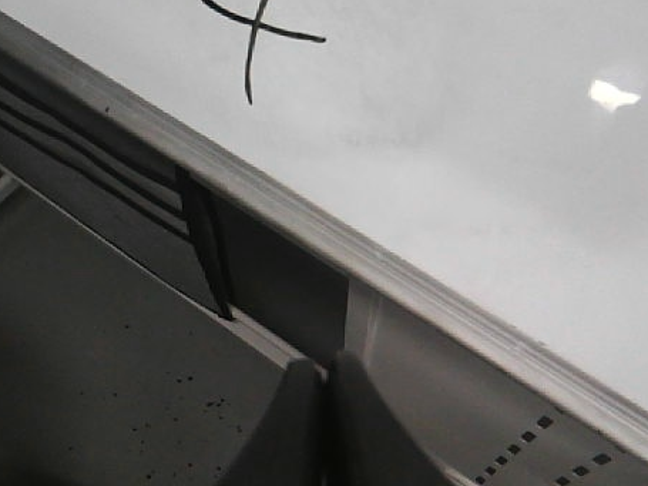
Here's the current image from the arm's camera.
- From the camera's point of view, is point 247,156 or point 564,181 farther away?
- point 247,156
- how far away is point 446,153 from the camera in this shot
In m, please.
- roughly 0.297 m
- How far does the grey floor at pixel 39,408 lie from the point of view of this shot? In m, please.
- roughly 1.141 m
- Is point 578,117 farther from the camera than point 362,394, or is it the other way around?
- point 578,117
